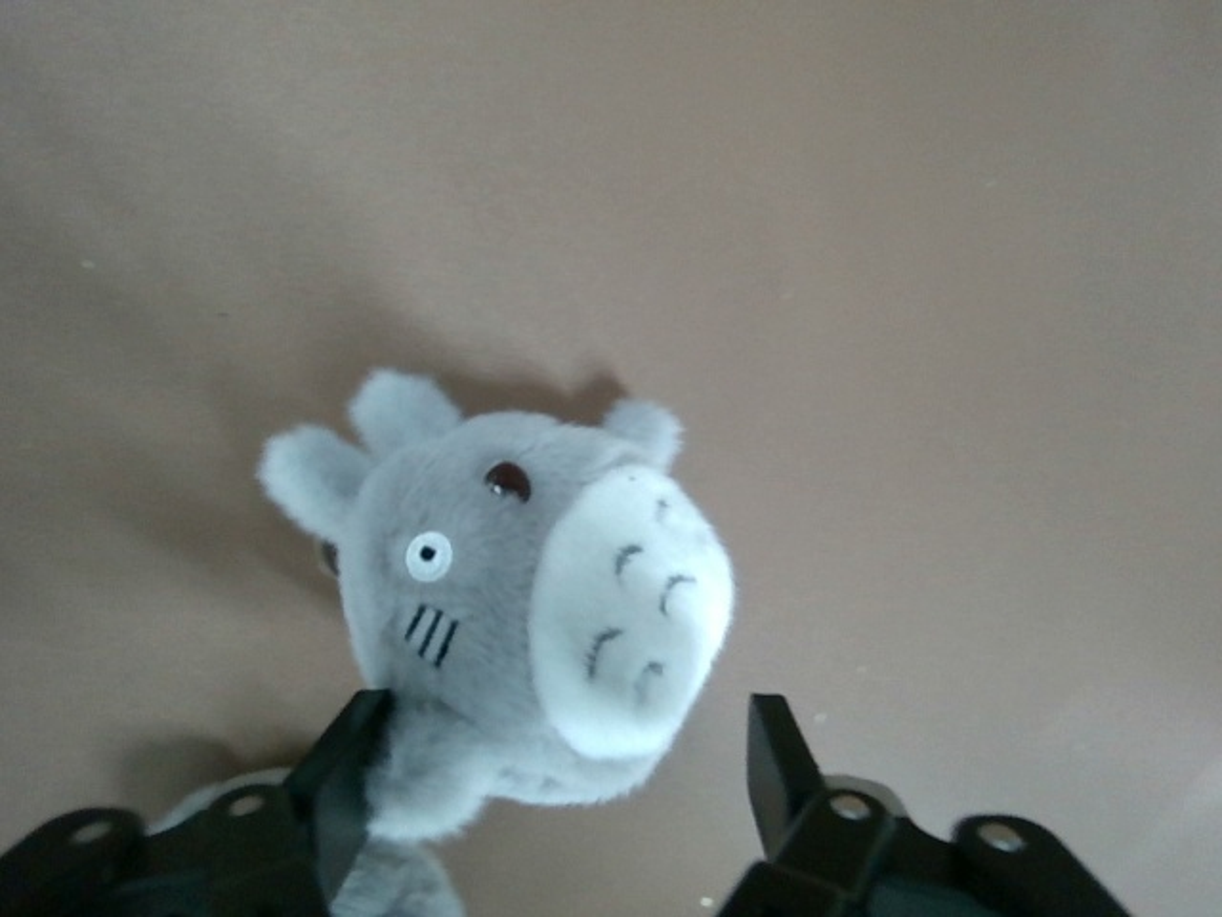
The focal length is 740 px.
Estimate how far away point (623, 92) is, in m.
0.185
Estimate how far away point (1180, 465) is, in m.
0.324
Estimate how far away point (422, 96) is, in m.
0.167
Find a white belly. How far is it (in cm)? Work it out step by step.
Location: (634, 616)
Edges: (563, 734), (683, 494)
Apparent span = √((683 − 563)² + (734 − 494)²) = 268 px
True span ≈ 5.4 cm
Distance from the camera = focal length × true span ÷ apparent span = 740 × 5.4 ÷ 268 = 14.9 cm
